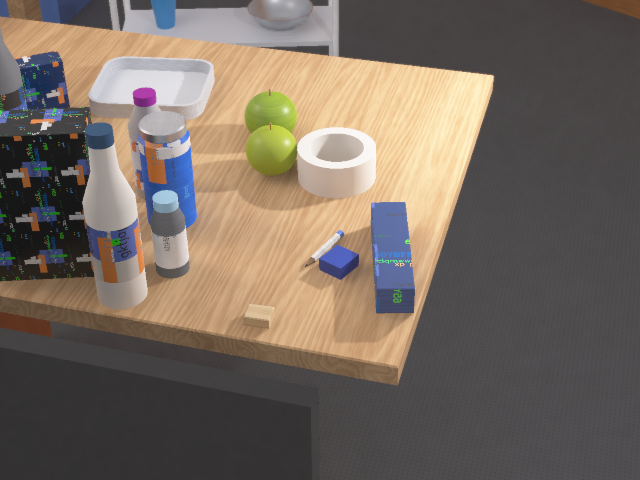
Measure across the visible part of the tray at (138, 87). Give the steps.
Real size: about 18.6 cm
Endpoints: (92, 86), (211, 89)
Size in the image = sqrt((211 - 92)^2 + (89 - 86)^2) = 119 px
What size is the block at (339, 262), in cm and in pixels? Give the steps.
Real size: about 4.0 cm
Endpoints: (324, 255), (353, 268)
Size in the image = sqrt((353 - 324)^2 + (268 - 255)^2) = 32 px
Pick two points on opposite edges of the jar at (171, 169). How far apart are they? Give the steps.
Real size: about 6.4 cm
Endpoints: (142, 172), (192, 168)
Size in the image = sqrt((192 - 142)^2 + (172 - 168)^2) = 50 px
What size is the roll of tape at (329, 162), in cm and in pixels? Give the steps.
Real size: about 10.5 cm
Endpoints: (298, 162), (375, 162)
Size in the image = 375 - 298 = 77 px
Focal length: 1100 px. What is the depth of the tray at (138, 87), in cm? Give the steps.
Depth = focal length * real size / size in the image = 1100 * 18.6 / 119 = 171.9 cm
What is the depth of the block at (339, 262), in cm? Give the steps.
Depth = focal length * real size / size in the image = 1100 * 4.0 / 32 = 137.5 cm
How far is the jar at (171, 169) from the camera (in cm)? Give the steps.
Depth = focal length * real size / size in the image = 1100 * 6.4 / 50 = 140.8 cm
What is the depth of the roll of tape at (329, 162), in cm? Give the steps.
Depth = focal length * real size / size in the image = 1100 * 10.5 / 77 = 150.0 cm
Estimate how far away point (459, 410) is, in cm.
227.5
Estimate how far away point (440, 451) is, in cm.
218.4
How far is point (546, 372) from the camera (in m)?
2.364
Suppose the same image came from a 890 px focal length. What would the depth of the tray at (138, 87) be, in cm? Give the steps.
Depth = focal length * real size / size in the image = 890 * 18.6 / 119 = 139.1 cm
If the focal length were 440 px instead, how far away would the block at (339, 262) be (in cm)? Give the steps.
Depth = focal length * real size / size in the image = 440 * 4.0 / 32 = 55.0 cm
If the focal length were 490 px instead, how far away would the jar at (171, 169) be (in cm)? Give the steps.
Depth = focal length * real size / size in the image = 490 * 6.4 / 50 = 62.7 cm
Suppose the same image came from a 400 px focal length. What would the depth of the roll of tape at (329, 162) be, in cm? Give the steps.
Depth = focal length * real size / size in the image = 400 * 10.5 / 77 = 54.5 cm
